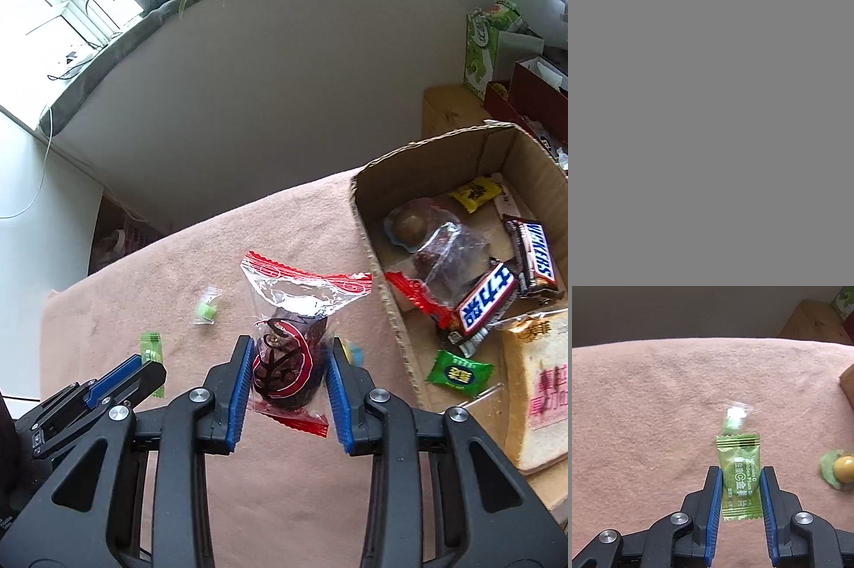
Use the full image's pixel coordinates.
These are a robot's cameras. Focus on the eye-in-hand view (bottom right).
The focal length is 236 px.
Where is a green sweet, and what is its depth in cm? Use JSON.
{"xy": [736, 414], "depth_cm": 19.6}
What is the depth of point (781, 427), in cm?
21.8
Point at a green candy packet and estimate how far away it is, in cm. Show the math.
Position in the image: (739, 476)
Edges: (737, 434), (743, 519)
Span in the image = √((743 − 737)² + (519 − 434)²) = 85 px
Actual span ≈ 4.7 cm
Depth = focal length × actual span / span in the image = 236 × 4.7 / 85 = 13.0 cm
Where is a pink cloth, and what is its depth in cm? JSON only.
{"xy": [573, 448], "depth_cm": 15.1}
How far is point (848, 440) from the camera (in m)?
0.238
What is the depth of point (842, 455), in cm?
22.4
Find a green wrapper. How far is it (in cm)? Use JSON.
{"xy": [826, 468], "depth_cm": 21.2}
